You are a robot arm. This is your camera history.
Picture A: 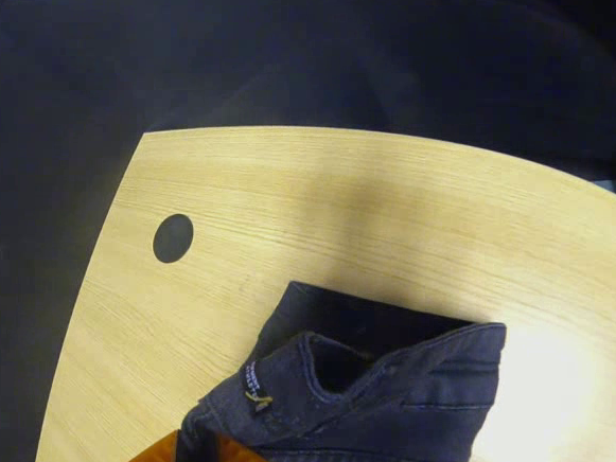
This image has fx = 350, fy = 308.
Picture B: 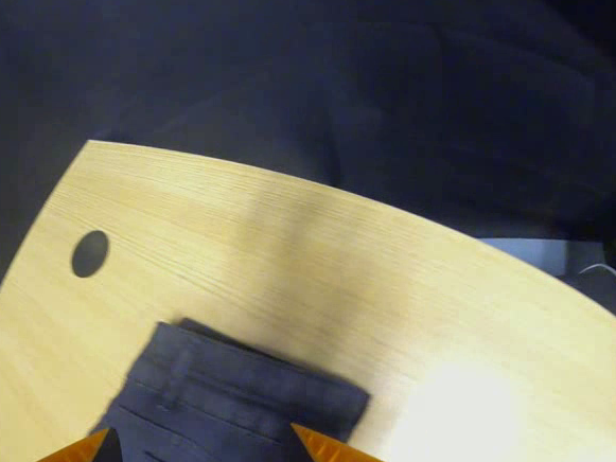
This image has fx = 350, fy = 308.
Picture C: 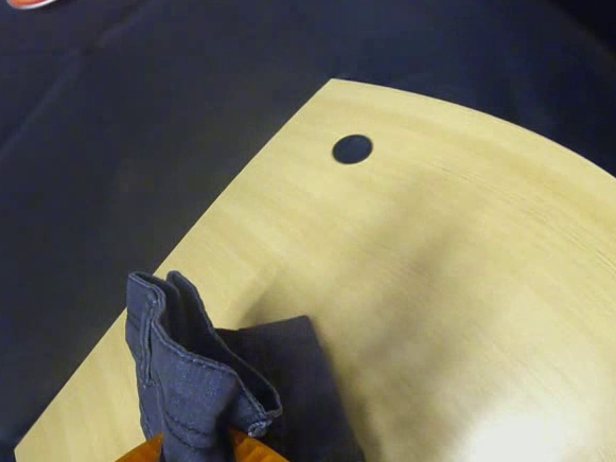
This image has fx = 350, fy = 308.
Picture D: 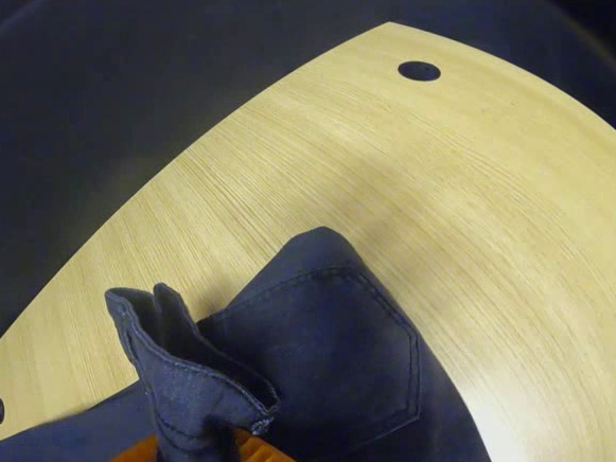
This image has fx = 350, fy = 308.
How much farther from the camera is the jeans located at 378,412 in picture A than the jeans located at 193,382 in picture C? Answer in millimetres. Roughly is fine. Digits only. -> 58
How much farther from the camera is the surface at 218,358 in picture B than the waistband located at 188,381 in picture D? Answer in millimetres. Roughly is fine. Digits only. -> 90
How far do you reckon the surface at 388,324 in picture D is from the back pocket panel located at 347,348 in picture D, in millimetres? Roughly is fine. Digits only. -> 31
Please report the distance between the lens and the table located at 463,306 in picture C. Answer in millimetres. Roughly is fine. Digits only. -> 264
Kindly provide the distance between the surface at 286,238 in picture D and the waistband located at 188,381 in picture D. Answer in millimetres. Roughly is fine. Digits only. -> 202
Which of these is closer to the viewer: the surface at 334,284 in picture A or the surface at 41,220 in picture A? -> surface at 334,284 in picture A
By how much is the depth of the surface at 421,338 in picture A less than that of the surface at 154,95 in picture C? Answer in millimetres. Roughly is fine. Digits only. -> 129
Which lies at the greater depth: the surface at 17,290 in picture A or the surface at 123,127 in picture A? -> surface at 123,127 in picture A
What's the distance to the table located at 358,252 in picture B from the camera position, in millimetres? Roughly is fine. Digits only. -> 237
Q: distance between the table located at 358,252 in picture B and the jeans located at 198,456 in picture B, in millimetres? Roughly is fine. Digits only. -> 192
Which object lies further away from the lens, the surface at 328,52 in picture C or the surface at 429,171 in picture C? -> surface at 328,52 in picture C
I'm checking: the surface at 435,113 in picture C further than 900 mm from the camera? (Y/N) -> N
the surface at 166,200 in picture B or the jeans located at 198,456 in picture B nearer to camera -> jeans located at 198,456 in picture B
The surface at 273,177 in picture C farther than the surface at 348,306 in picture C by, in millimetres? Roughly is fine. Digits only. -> 150
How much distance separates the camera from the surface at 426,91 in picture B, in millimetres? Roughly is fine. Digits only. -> 526
